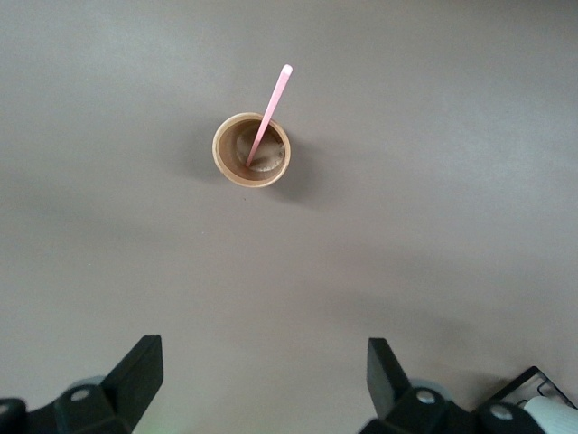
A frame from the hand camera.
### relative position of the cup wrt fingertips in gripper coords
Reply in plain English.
Move 5.9cm to the left, 11.7cm up and 33.4cm forward.

